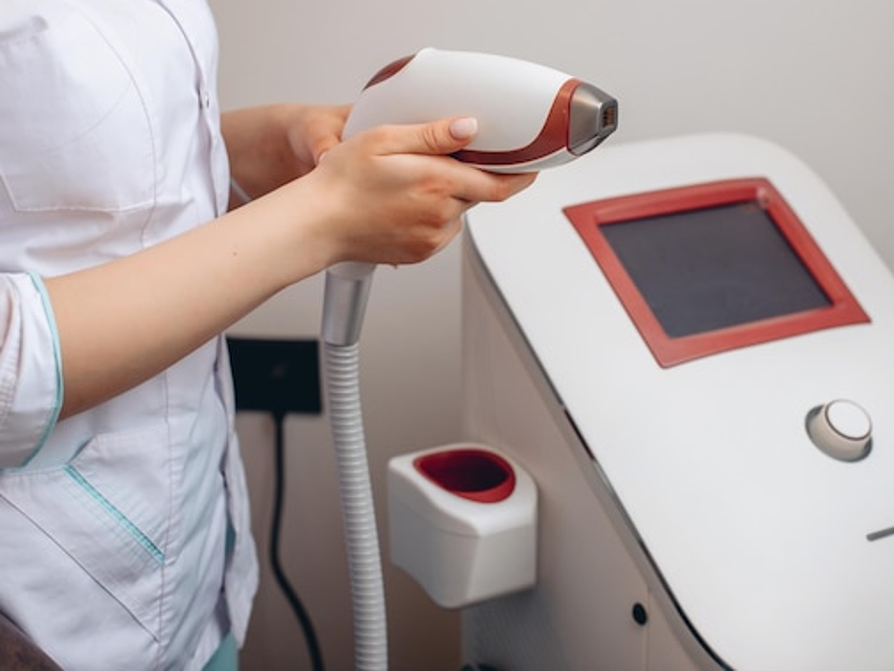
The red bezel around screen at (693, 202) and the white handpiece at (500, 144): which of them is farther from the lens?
the red bezel around screen
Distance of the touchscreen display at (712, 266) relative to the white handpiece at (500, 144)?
1.0 ft
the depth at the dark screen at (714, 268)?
4.6 ft
